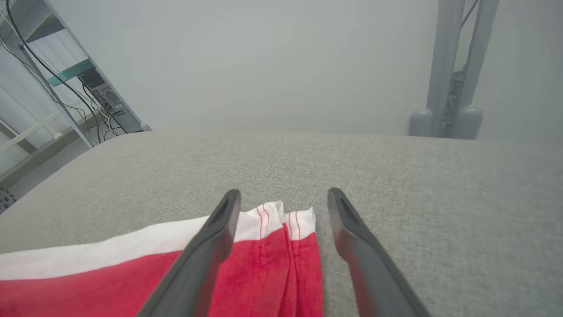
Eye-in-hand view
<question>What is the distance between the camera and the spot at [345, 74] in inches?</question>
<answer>Maybe 17.3 in.</answer>
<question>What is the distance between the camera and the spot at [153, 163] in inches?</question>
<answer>Maybe 12.0 in.</answer>
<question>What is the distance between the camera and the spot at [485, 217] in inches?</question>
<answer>Maybe 4.5 in.</answer>
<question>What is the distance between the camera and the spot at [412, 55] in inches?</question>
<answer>Maybe 14.4 in.</answer>
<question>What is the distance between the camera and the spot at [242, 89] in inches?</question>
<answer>Maybe 23.0 in.</answer>
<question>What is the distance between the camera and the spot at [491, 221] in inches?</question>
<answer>Maybe 4.4 in.</answer>
